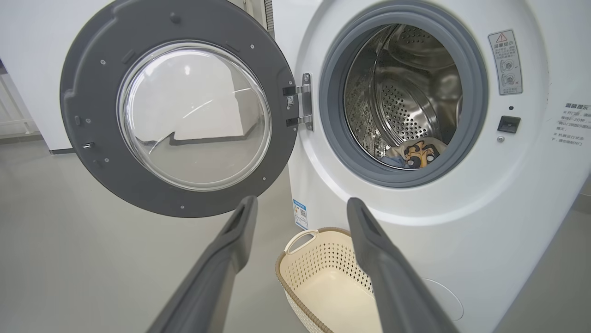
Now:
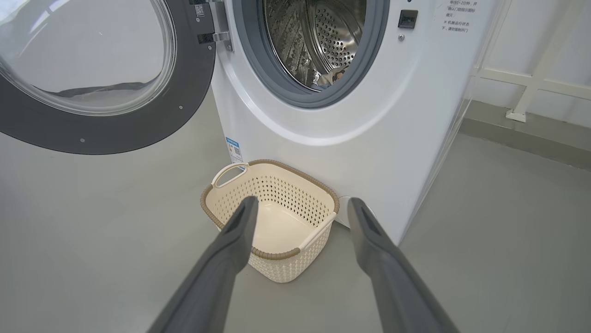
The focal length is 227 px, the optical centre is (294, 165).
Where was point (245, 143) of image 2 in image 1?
[314, 208]
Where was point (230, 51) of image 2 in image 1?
[310, 130]
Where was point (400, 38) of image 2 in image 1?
[499, 139]
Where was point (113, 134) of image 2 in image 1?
[208, 204]
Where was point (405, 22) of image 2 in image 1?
[505, 126]
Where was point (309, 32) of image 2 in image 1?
[375, 105]
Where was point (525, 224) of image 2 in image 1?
out of view
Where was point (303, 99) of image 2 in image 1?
[382, 178]
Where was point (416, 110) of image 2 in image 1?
[520, 209]
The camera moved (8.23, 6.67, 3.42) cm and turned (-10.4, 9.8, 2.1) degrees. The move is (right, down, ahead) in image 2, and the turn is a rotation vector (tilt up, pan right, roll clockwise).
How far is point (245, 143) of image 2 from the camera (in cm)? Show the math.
Match in image 1: (314, 208)
Lens distortion: small
With the camera's turn undone = (314, 208) rotated by (10.4, -9.8, -2.1) degrees = (276, 166)
Disparity in x = 276 - 245 = 31 px
Pixels from centre = 276 - 294 = -18 px
Depth = (focal length × move right - pixels from centre × move ahead) / disparity = (227 × 8.23 - (-18) × 3.42) / 31 = (1868.21 - (-61.56)) / 31 = 1929.77 / 31 = 62.3 cm
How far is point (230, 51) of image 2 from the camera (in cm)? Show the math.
Match in image 1: (310, 130)
Lens distortion: small
With the camera's turn undone = (310, 130) rotated by (10.4, -9.8, -2.1) degrees = (269, 86)
Disparity in x = 269 - 230 = 39 px
Pixels from centre = 269 - 294 = -25 px
Depth = (focal length × move right - pixels from centre × move ahead) / disparity = (227 × 8.23 - (-25) × 3.42) / 39 = (1868.21 - (-85.5)) / 39 = 1953.71 / 39 = 50.1 cm
